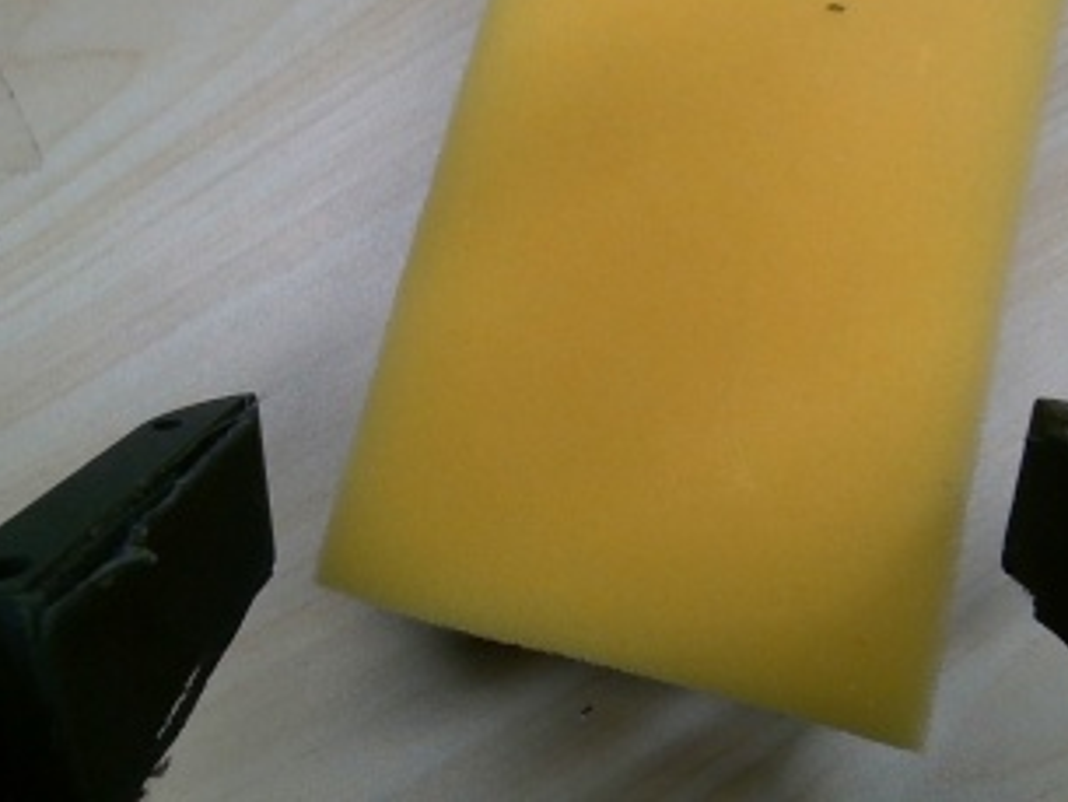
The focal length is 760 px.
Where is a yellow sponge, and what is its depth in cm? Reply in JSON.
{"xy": [653, 492], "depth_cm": 8.5}
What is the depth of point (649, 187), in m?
0.090
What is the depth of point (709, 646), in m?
0.083
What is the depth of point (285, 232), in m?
0.130
